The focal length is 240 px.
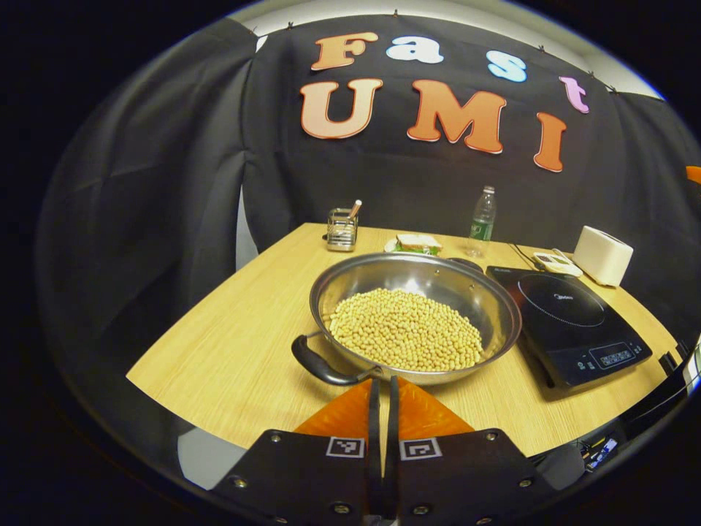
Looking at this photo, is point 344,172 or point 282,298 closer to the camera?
point 282,298

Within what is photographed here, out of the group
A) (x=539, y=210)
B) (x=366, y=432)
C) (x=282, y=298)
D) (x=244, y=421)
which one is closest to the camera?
(x=366, y=432)

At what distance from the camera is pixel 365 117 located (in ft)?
2.28

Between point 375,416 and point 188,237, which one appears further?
point 188,237

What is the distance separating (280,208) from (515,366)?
1012mm

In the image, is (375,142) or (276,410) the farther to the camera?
(375,142)

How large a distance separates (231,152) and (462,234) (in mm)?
998

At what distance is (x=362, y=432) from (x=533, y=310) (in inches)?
13.52

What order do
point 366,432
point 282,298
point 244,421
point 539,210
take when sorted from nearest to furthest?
1. point 366,432
2. point 244,421
3. point 282,298
4. point 539,210

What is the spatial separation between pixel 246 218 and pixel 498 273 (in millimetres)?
962

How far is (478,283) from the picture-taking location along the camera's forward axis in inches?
12.69

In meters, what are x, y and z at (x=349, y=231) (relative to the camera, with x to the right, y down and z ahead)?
(-0.004, -0.091, 0.597)

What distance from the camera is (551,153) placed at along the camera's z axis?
54.3 centimetres

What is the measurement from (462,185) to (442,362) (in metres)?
0.72

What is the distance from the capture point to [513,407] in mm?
167

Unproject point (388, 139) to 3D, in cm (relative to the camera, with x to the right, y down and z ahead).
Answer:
(12.0, -50.2, 71.6)

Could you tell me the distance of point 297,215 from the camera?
3.160 feet

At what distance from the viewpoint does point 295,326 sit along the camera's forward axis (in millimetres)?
322

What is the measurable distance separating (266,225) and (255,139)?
1.435 ft

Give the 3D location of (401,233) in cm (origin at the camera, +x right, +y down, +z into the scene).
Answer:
(17.7, -11.7, 78.8)

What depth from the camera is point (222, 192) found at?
0.78 metres

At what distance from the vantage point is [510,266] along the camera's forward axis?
535 millimetres

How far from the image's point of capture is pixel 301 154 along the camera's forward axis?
825mm
